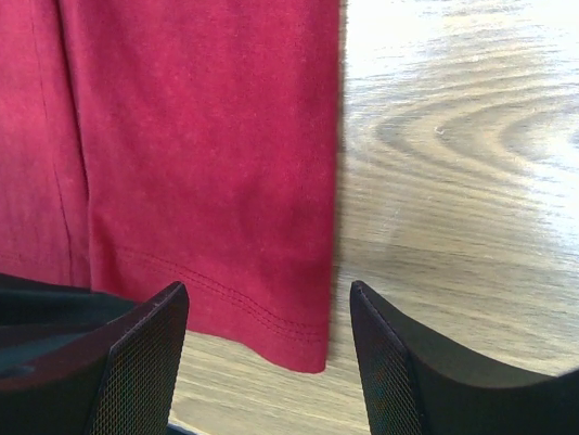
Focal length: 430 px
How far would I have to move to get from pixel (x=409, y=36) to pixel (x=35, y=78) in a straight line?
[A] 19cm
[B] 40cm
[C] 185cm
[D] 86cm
A
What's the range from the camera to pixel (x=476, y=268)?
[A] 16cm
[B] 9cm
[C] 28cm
A
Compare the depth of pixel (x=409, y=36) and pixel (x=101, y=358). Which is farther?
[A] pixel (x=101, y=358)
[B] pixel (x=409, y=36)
B
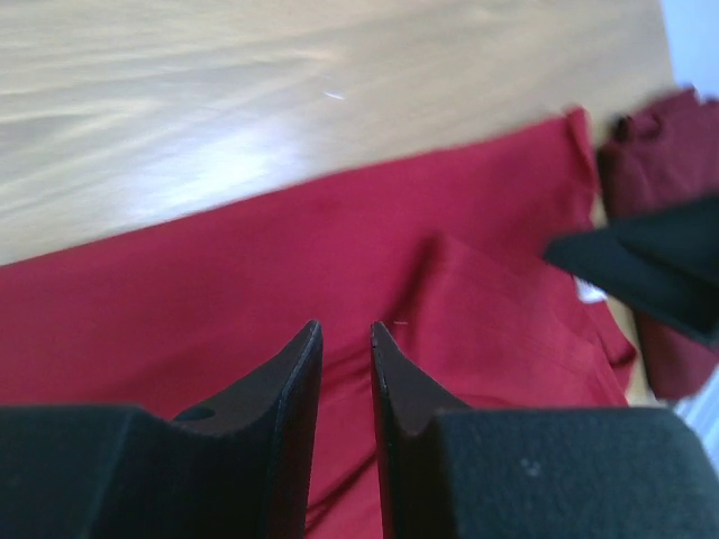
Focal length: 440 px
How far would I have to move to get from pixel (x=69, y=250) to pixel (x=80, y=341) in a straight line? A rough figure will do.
3cm
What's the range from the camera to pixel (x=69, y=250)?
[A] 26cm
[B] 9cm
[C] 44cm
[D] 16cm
D
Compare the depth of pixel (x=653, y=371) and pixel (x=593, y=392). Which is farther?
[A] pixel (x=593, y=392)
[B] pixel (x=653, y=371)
B
